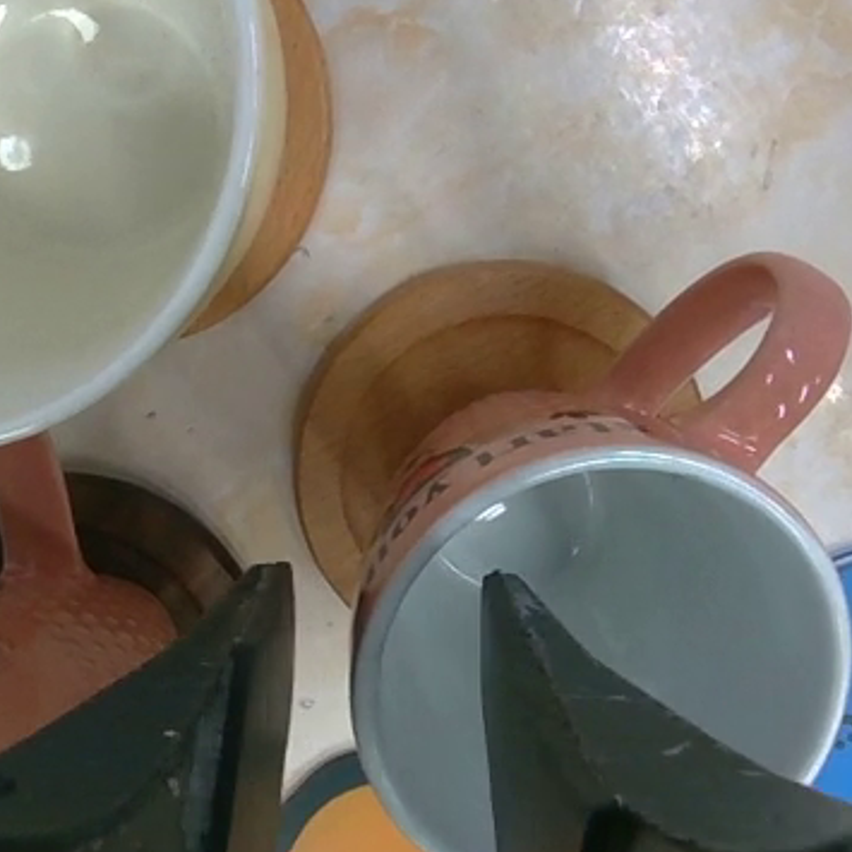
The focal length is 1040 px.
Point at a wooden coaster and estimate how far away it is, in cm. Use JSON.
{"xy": [493, 327], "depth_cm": 21.5}
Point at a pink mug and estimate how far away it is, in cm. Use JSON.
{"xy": [740, 646], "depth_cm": 15.5}
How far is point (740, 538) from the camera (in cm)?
14.7
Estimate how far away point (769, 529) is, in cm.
13.7
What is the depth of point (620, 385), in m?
0.17
